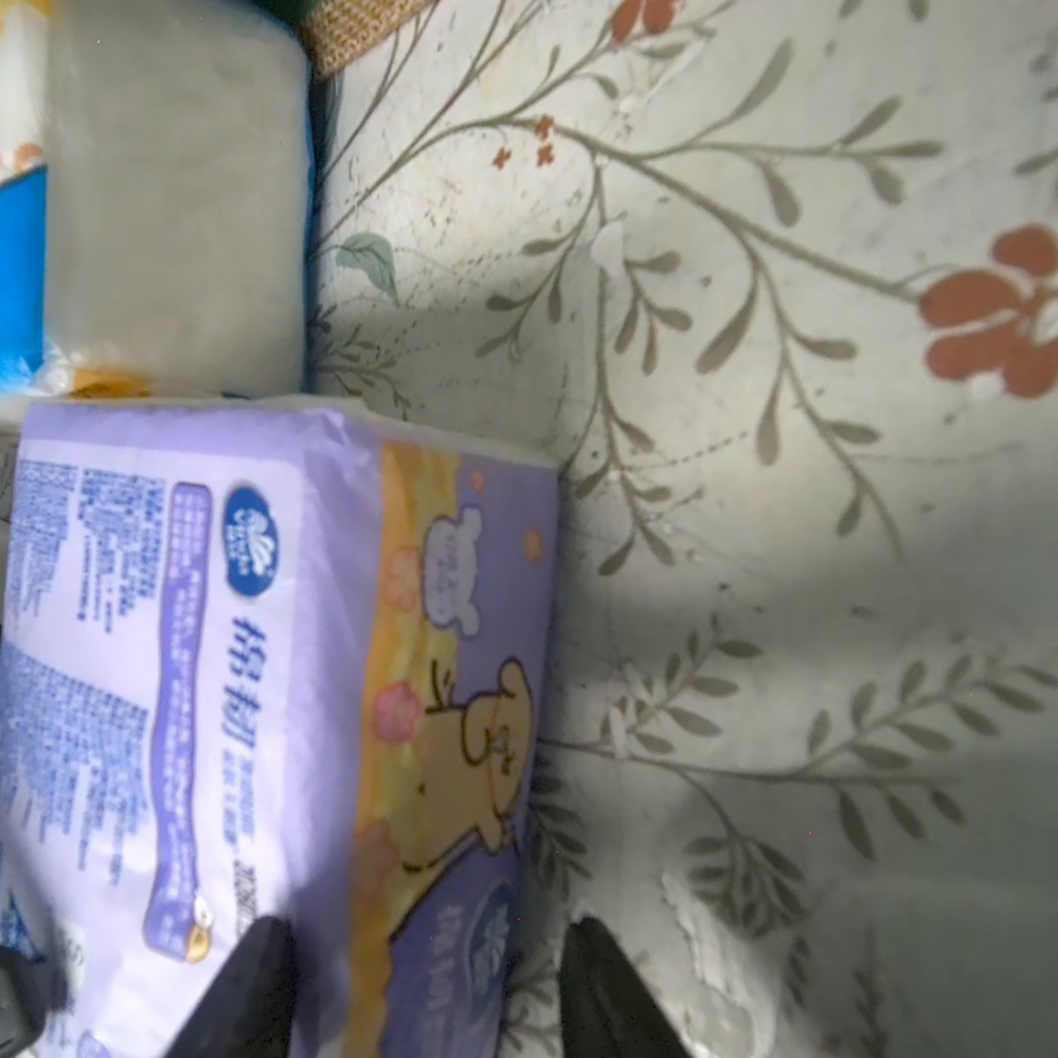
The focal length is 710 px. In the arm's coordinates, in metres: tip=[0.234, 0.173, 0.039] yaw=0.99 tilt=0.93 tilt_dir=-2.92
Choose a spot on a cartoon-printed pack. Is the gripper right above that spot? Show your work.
Cartoon-printed pack: at (280, 606)
Spot straight below the gripper: (440, 959)
Gap right in the image ~ -0.009 m
Gap up in the image ~ 0.043 m
Image right, in the arm's axes = (cos(yaw), sin(yaw)) = (cos(0.99), sin(0.99)) = (0.549, 0.836)
Image up, in the arm's axes = (-sin(yaw), cos(yaw)) = (-0.836, 0.549)
Move = gap right * image right + gap up * image up = -0.009 * (0.549, 0.836) + 0.043 * (-0.836, 0.549) = (-0.041, 0.016) m
Target = tip + move = (0.234, 0.173) + (-0.041, 0.016) = (0.193, 0.189) m
Length of the move = sqrt((-0.041)**2 + 0.016**2) = 0.044 m
Lined up (within 0.02 m)? 0.044 >= 0.02, so no
